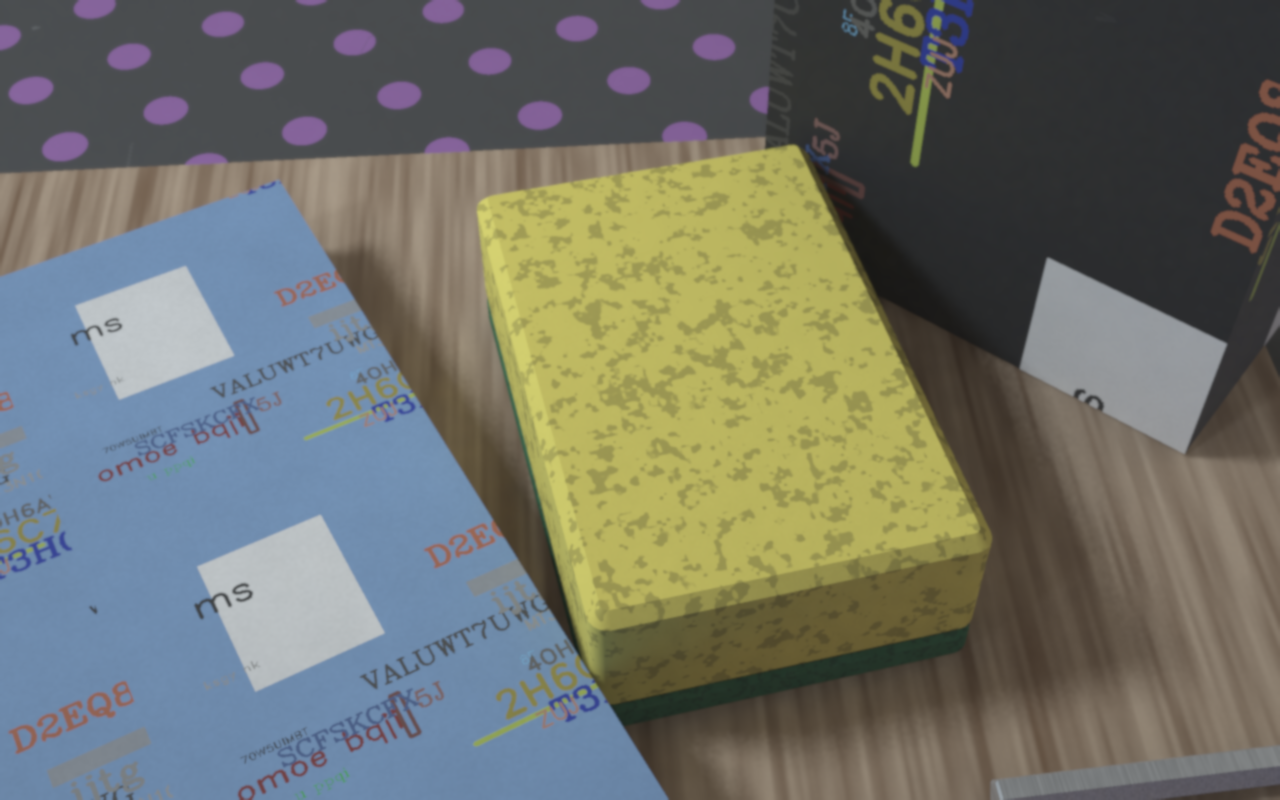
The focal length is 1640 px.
[request] Depth to the sponge seen at 723,435, please.
[reply] 245 mm
[request] Going by depth from the camera, is the surface at 800,38 the nearer one relative to the surface at 91,654?
[reply] No
[request] Can you tell me which is farther away, the surface at 957,327 or the surface at 256,533?
[reply] The surface at 957,327
